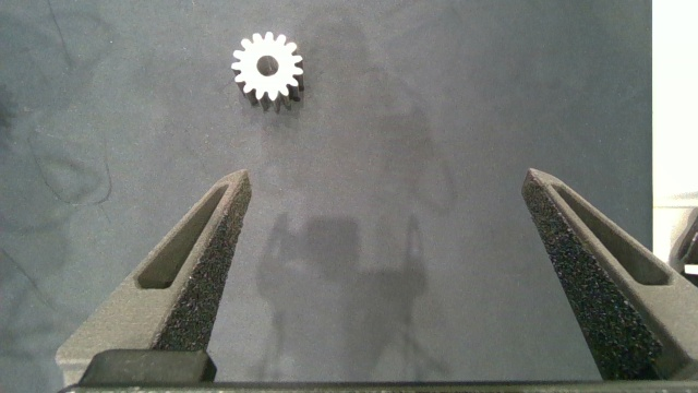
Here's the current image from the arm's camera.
(1) What's the depth to the spot at pixel (274,373) (centimetres)? Number only.
Solution: 27.0
(2) Given the spot at pixel (204,243) and the spot at pixel (454,235), return the one closer to the camera.
Solution: spot at pixel (204,243)
(3) Tell me if the spot at pixel (81,218) is farther away than the spot at pixel (414,25).
Solution: No
